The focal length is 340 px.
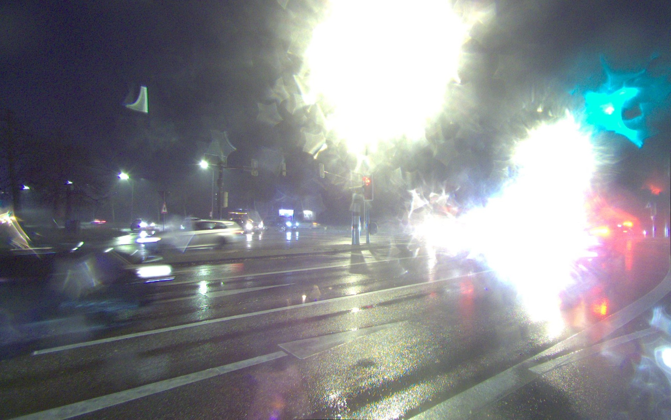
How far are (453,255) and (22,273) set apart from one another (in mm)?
11580

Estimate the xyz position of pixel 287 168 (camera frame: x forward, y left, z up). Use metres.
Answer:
(31.79, 4.66, 3.92)

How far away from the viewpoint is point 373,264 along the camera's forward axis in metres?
9.78

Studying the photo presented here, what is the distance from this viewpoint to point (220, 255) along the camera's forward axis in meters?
11.6

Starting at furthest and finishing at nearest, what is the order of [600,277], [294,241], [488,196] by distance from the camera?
1. [294,241]
2. [488,196]
3. [600,277]

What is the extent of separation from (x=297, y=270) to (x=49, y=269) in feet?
17.6

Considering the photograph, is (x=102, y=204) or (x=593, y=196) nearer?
(x=593, y=196)

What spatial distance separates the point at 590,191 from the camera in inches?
382

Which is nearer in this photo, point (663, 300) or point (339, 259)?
point (663, 300)

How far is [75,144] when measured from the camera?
32.7 m

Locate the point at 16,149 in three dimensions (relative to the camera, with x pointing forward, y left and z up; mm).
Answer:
(23903, 22309, 4184)

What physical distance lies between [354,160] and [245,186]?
47348 millimetres

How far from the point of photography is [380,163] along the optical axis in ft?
56.9

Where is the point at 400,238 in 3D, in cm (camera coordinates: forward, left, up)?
(2131, -387, -154)

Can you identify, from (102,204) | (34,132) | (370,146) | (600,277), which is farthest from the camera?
(102,204)

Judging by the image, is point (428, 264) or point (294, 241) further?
point (294, 241)

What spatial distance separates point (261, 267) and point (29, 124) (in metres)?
27.2

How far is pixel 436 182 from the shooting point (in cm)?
4799

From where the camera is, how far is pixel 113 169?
35.1 metres

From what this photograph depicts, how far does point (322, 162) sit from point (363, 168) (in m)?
16.6

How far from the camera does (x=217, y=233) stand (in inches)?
656

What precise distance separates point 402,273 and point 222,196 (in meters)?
20.8

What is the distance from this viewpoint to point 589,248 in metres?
9.60
